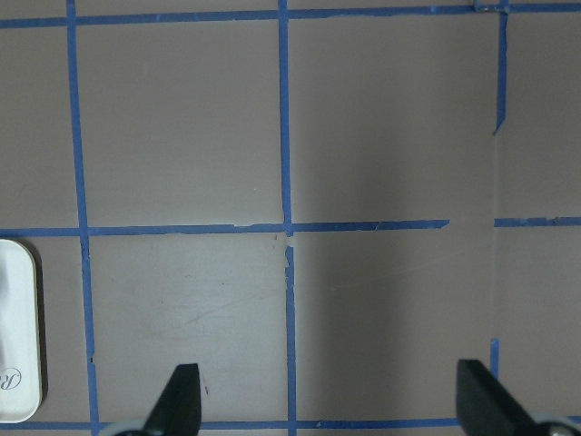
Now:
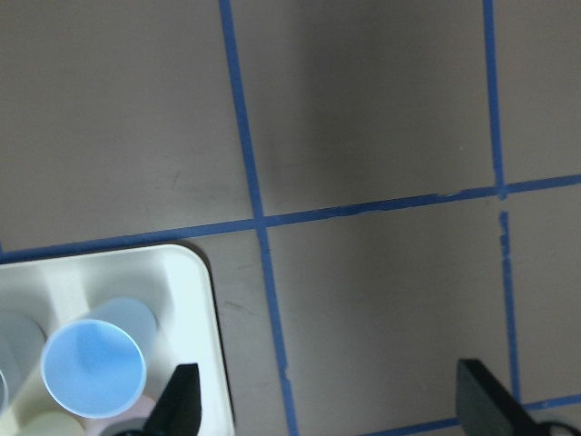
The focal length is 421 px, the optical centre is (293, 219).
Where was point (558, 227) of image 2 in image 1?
[339, 266]
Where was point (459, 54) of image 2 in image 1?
[256, 113]
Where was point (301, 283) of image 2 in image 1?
[113, 286]
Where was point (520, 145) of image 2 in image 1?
[306, 192]
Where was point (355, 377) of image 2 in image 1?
[153, 372]
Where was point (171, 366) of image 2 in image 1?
[2, 339]
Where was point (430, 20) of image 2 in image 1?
[233, 84]
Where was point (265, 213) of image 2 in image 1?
[88, 225]
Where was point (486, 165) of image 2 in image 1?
[275, 206]
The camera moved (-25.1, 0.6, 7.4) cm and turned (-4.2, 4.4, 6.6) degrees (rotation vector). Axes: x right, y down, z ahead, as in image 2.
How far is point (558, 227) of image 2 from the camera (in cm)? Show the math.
Match in image 1: (339, 266)
Lens distortion: small
Without the rotation = (339, 266) rotated by (4.2, -4.4, -6.6) degrees = (310, 231)
Parallax in x = 310 − 558 = -248 px
Pixels from centre = 310 − 293 = 17 px
Depth = (focal length × move right − pixels from centre × move ahead) ÷ parallax = (421 × (-25.1) − 17 × 7.4) ÷ (-248) = (-10567.1 − 125.8) ÷ (-248) = -10692.9 ÷ (-248) = 43.1 cm
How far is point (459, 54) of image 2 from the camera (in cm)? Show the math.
Match in image 1: (256, 113)
Lens distortion: small
Without the rotation = (256, 113) rotated by (4.2, -4.4, -6.6) degrees = (208, 85)
Parallax in x = 208 − 459 = -251 px
Pixels from centre = 208 − 293 = -85 px
Depth = (focal length × move right − pixels from centre × move ahead) ÷ parallax = (421 × (-25.1) − (-85) × 7.4) ÷ (-251) = (-10567.1 − (-629)) ÷ (-251) = -9938.1 ÷ (-251) = 39.6 cm
